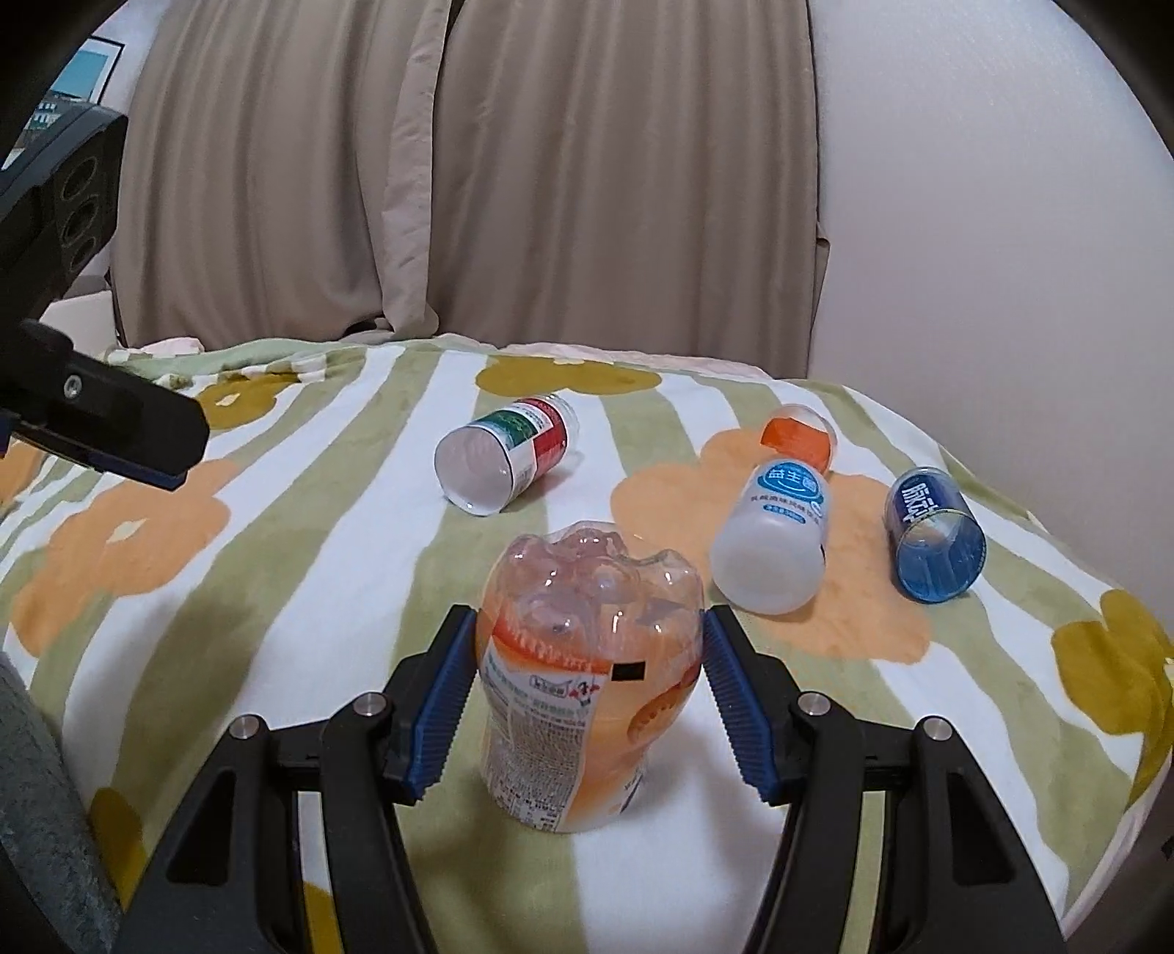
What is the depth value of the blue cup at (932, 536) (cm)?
around 21.0 cm
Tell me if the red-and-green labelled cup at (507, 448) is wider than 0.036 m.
yep
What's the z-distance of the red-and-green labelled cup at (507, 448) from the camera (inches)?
around 10.8 in
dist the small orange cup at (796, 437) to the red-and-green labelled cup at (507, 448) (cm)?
around 24.5 cm
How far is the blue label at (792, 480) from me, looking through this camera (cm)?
around 22.0 cm
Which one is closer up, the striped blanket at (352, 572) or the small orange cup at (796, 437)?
the striped blanket
